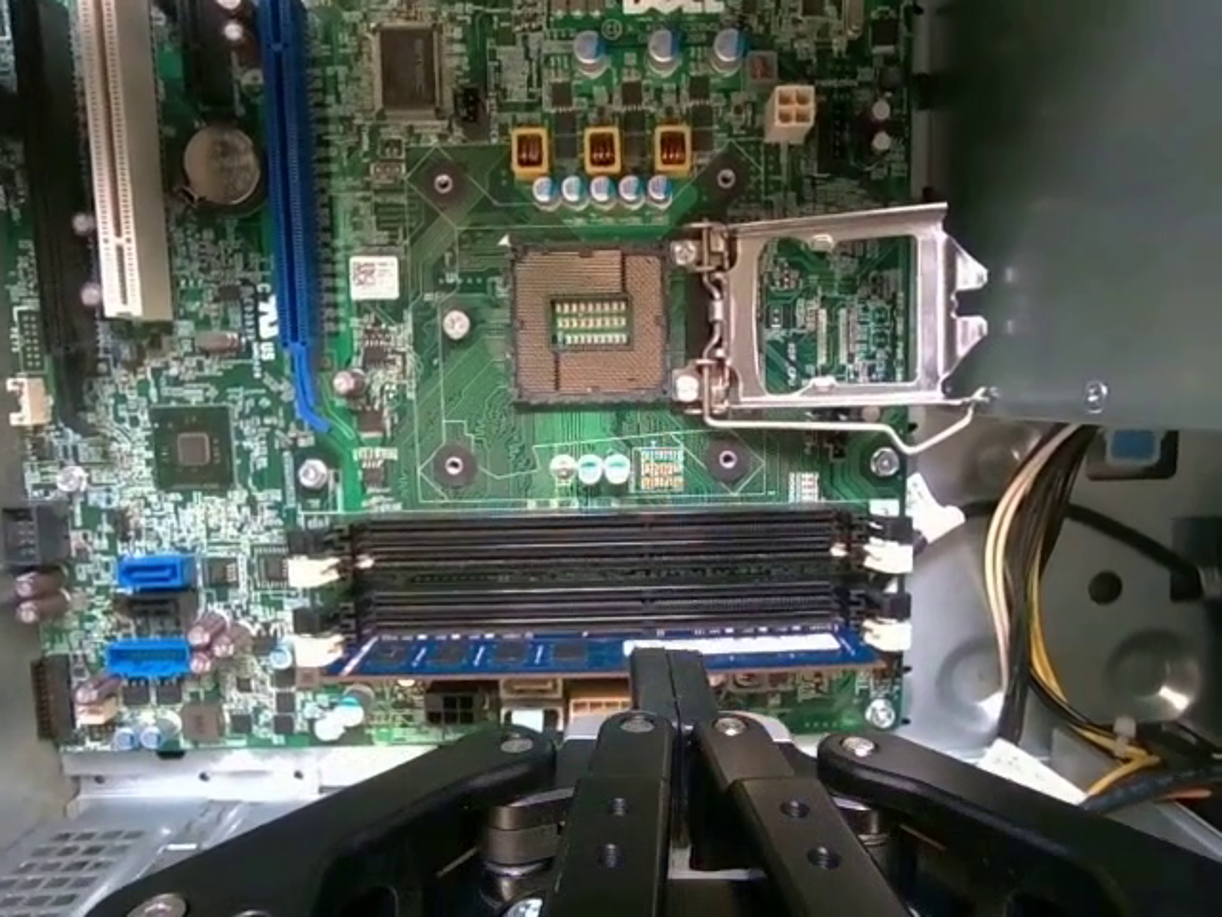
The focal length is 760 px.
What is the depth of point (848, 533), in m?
0.202
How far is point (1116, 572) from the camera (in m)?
0.222
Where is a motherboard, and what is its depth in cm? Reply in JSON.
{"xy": [478, 411], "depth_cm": 20.6}
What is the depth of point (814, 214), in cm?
20.1
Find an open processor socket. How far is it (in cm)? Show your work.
Position in the image: (585, 325)
Edge pixels: (589, 247), (589, 402)
Size in the image = 402 - 247 = 155 px
True size ≈ 4.1 cm
Distance = focal length · true size / size in the image = 760 · 4.1 / 155 = 20.1 cm
